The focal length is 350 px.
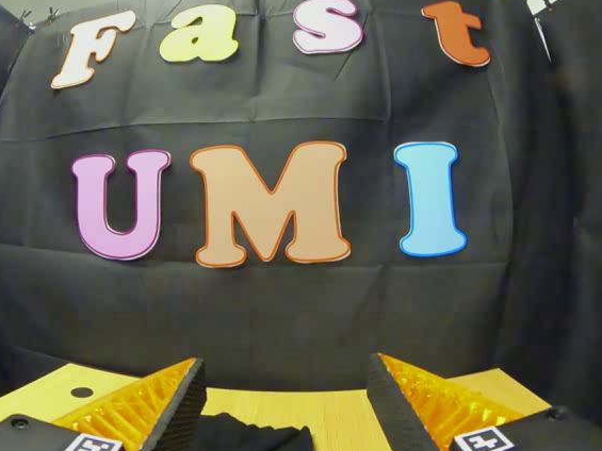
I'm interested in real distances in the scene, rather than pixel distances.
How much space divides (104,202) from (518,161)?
106.0 centimetres

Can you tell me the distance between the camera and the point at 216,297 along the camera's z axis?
764 mm

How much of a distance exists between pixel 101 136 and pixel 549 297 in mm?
1287

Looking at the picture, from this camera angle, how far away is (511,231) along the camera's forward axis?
755mm

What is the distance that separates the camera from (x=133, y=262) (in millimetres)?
773

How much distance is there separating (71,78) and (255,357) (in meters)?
1.058

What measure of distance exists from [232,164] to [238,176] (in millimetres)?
35

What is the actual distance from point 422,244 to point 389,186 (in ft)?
0.539

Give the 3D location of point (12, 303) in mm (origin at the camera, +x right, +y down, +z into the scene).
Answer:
(-865, 263, 763)

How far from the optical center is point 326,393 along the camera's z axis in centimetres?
70.2

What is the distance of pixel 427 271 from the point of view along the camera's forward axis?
753mm

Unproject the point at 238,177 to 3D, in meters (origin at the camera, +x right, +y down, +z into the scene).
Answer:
(-0.140, -0.126, 0.781)

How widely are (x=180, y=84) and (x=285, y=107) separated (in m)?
0.292

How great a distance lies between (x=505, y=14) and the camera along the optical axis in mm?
785

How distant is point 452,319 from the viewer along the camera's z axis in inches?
29.18

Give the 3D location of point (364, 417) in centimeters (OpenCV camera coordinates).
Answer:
(13.1, 42.0, 57.9)

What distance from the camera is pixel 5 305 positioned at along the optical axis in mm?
762

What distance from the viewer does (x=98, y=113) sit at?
2.662ft
